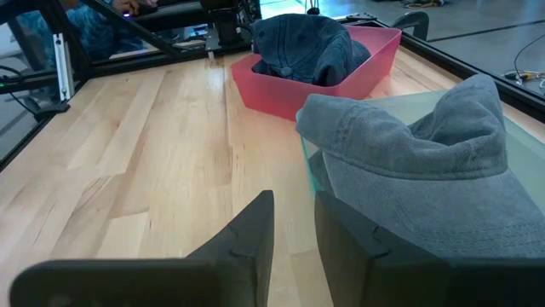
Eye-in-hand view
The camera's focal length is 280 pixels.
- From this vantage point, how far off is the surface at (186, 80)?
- 585 mm.
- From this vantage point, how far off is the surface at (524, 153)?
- 219 mm.
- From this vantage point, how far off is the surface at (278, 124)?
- 408 mm.
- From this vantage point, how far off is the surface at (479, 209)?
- 164 mm.
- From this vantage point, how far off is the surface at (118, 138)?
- 431 mm.
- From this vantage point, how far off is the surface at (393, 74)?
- 491 mm.
